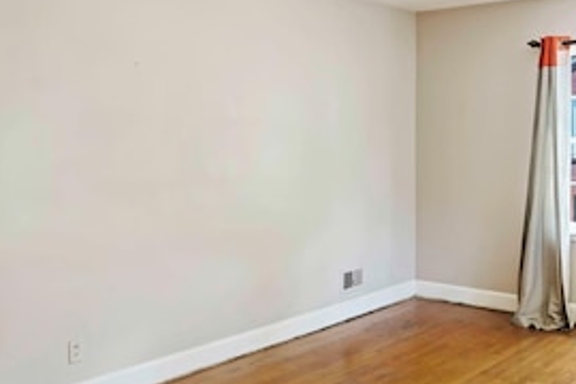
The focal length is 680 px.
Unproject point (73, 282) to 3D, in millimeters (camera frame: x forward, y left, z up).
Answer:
(3662, 1071, -454)

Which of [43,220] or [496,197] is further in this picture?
[496,197]

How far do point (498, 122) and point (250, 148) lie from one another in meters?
2.06

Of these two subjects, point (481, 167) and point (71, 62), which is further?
point (481, 167)

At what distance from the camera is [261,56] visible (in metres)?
4.46

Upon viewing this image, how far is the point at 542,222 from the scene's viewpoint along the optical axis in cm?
481

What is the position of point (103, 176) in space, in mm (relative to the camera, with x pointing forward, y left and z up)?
(3734, 952, 92)

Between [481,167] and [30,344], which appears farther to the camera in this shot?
[481,167]

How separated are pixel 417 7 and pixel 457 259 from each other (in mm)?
2110

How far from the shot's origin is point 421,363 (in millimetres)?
4188

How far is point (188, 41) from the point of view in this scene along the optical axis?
406 cm

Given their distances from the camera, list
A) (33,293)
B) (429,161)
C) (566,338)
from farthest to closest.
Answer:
(429,161), (566,338), (33,293)

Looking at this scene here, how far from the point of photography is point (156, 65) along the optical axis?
154 inches

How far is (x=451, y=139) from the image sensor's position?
217 inches

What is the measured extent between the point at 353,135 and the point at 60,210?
92.4 inches

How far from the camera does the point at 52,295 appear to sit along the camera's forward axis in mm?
3590

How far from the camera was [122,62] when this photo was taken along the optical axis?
3773 mm

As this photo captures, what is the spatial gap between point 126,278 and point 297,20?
2072 millimetres

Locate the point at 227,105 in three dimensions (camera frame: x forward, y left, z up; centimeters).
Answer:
(429, 36, 55)

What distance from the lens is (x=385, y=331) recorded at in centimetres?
489

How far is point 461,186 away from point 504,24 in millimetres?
1351

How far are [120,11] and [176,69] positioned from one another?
447 mm

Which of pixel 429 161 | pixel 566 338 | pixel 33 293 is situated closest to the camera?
pixel 33 293
